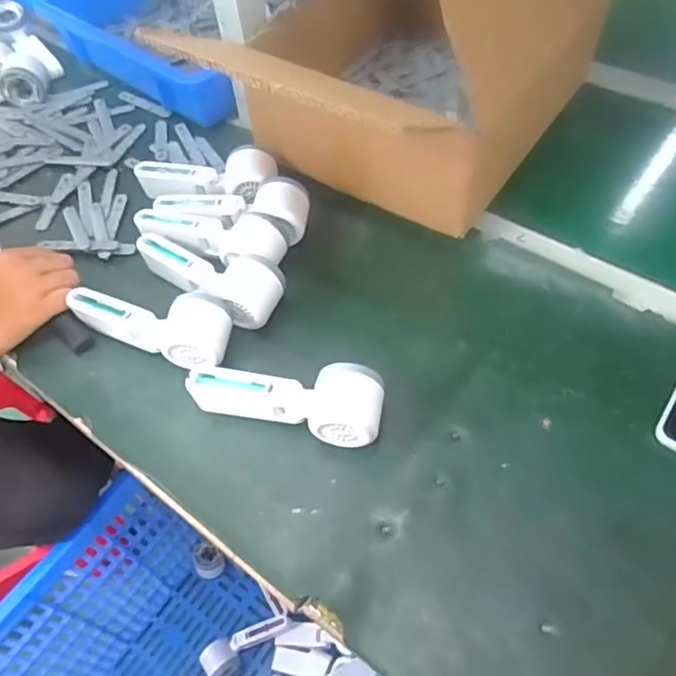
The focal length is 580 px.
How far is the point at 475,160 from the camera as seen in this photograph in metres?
0.521

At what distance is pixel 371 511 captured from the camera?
1.533ft

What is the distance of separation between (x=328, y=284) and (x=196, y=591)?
78.9 cm

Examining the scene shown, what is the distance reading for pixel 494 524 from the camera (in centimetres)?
45.4

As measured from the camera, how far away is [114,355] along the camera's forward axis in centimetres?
57.1

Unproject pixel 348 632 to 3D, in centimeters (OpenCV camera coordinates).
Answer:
(0.8, 21.2, 41.7)

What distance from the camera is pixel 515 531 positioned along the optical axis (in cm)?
45.3

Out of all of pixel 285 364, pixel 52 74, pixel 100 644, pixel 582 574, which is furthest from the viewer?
pixel 100 644

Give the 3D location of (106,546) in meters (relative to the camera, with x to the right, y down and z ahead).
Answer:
(-0.350, 0.315, 0.879)

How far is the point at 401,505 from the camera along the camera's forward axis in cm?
47.0

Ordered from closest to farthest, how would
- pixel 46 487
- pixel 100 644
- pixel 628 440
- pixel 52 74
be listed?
pixel 628 440 → pixel 46 487 → pixel 52 74 → pixel 100 644

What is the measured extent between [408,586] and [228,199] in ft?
1.397

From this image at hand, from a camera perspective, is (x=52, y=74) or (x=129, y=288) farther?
(x=52, y=74)

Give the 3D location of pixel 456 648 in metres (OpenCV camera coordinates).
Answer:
(0.084, 0.219, 0.410)

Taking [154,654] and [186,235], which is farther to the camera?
[154,654]

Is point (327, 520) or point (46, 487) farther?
point (46, 487)

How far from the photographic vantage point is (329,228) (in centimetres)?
65.7

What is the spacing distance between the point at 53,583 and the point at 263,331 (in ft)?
1.725

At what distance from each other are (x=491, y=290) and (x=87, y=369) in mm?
404

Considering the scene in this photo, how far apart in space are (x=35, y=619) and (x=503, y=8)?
94.4 cm

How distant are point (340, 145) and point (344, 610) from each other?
441 millimetres

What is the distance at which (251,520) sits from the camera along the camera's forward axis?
468mm

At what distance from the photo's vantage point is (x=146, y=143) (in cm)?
76.1
